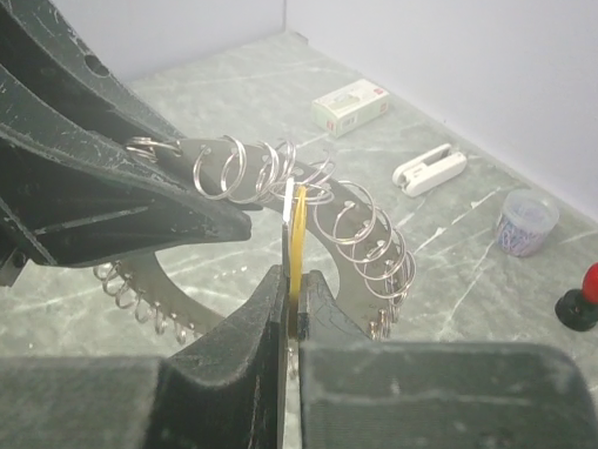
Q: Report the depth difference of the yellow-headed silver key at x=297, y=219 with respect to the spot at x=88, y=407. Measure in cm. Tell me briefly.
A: 9.8 cm.
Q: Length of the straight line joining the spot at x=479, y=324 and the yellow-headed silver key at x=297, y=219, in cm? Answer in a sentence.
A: I get 39.9 cm.
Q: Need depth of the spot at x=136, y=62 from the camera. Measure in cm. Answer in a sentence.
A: I'd estimate 74.7 cm.
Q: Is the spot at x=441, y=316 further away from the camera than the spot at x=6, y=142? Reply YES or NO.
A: YES
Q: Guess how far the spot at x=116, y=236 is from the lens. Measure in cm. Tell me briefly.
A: 18.5 cm from the camera.
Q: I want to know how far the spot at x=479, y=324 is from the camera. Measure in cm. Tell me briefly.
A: Approximately 46.7 cm.
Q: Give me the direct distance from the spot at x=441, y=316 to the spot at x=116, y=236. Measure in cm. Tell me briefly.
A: Somewhere around 37.2 cm.
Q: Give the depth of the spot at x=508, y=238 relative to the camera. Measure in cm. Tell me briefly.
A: Roughly 52.1 cm from the viewpoint.
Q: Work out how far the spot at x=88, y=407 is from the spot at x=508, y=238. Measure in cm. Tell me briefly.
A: approx 55.1 cm
